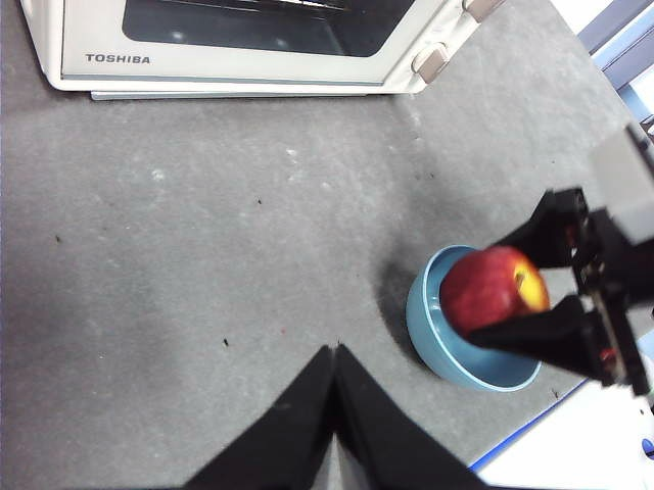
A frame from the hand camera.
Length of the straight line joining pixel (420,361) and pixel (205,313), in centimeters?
18.2 centimeters.
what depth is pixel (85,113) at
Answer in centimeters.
34.7 centimeters.
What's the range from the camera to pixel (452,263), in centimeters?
39.4 centimeters.
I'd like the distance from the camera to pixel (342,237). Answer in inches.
16.2 inches.
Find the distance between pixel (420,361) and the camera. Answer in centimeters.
39.0 centimeters.
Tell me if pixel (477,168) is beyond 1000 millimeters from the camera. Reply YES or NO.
NO.
